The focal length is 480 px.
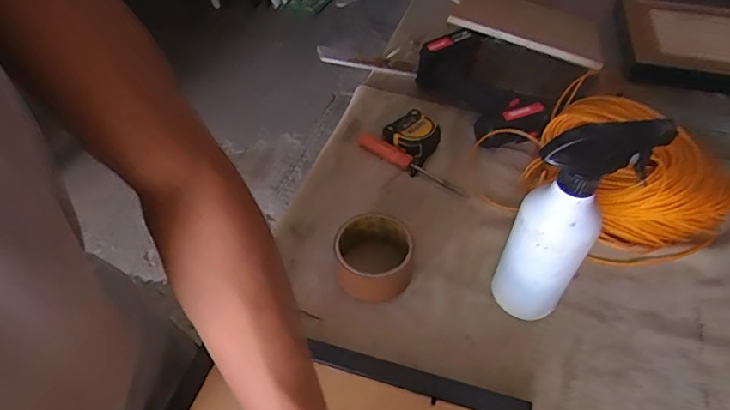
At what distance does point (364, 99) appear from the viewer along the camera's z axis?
787 mm

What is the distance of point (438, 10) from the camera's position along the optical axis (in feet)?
3.838

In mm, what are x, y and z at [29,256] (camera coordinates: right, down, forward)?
(-141, 22, 201)

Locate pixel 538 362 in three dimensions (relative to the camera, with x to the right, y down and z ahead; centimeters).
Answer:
(17.2, 15.6, 47.4)

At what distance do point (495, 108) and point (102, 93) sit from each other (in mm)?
585

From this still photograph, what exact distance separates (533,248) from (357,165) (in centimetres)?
33.2

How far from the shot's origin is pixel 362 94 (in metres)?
0.795

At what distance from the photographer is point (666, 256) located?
547 millimetres

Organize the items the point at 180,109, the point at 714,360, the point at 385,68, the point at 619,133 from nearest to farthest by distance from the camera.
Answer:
the point at 180,109 < the point at 619,133 < the point at 714,360 < the point at 385,68

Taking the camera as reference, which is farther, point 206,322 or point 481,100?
point 481,100

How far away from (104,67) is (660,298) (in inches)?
21.78

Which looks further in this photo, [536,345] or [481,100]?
[481,100]

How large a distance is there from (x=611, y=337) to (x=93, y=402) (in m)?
0.463

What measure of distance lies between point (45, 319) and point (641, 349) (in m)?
0.508

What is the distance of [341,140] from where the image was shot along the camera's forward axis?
724 millimetres

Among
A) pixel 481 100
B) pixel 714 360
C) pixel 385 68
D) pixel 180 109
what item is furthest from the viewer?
pixel 385 68

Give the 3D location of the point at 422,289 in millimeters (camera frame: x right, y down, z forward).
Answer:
(63, 93, 527)

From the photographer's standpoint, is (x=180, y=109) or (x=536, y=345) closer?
(x=180, y=109)

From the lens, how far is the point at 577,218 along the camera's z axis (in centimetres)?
38.9

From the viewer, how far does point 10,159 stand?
0.183m

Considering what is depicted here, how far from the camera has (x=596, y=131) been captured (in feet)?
1.126

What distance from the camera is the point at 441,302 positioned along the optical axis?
51.9cm

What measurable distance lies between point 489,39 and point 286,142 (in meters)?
1.269
